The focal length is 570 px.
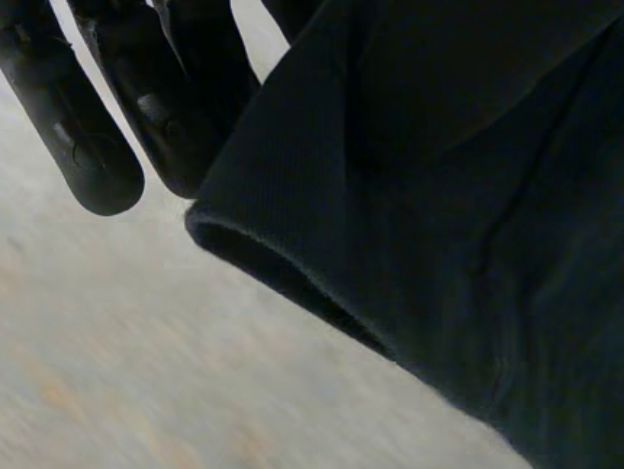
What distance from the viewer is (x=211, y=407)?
55.8 centimetres

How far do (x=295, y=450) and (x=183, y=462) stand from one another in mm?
108

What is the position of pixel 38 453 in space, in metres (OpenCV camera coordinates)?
(-0.272, 0.219, 0.553)

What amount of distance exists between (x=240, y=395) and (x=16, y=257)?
0.969ft

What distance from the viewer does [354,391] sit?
55.5 centimetres

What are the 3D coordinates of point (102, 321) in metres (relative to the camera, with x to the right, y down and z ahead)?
(-0.221, 0.092, 0.586)

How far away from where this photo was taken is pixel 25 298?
0.598 m

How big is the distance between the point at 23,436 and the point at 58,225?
22.2cm

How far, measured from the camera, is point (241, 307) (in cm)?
58.3

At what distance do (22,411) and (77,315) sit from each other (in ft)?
0.357

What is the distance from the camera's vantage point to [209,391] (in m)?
0.561

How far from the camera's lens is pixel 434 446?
540mm

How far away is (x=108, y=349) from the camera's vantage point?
578 mm

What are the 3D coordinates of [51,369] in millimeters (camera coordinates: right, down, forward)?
(-270, 141, 575)

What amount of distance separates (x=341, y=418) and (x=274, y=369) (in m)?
0.077

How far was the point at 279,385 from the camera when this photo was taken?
1.838 ft

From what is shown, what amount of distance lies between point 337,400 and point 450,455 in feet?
0.362

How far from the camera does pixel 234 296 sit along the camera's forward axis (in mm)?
586

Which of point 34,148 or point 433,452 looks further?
point 34,148
